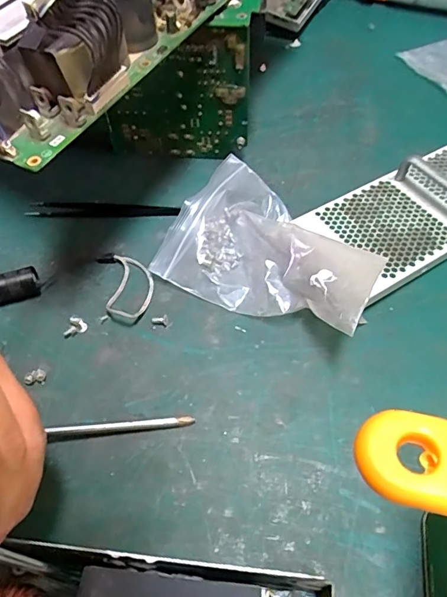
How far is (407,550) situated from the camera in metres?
0.239

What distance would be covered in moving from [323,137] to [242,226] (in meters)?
0.141

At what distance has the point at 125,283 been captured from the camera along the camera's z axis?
34.2 centimetres

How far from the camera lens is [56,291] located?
339 mm

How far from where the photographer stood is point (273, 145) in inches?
16.67

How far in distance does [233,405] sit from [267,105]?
312 millimetres

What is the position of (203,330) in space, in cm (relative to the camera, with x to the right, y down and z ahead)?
(-1.4, 2.1, 31.7)

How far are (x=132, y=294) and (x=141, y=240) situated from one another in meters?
0.052

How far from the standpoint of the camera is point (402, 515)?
24.7 cm

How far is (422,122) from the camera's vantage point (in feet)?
1.444

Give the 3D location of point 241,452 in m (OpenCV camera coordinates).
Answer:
(0.010, 0.088, 0.269)

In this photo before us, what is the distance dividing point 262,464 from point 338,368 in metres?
0.078

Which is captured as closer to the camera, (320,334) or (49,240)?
(320,334)

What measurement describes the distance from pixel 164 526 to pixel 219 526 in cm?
2.9

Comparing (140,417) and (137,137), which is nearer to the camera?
(140,417)

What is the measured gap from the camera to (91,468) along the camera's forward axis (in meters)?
0.266

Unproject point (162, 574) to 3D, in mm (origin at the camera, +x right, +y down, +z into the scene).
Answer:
(-26, 118, 201)

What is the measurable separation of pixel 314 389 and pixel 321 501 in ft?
0.213

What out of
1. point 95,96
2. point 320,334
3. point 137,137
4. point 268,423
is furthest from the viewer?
point 137,137

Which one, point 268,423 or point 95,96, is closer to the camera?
point 95,96

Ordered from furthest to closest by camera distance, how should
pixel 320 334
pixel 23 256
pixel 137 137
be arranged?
pixel 137 137 → pixel 23 256 → pixel 320 334

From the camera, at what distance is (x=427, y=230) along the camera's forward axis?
0.341m

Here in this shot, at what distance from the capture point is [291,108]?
45.5 centimetres
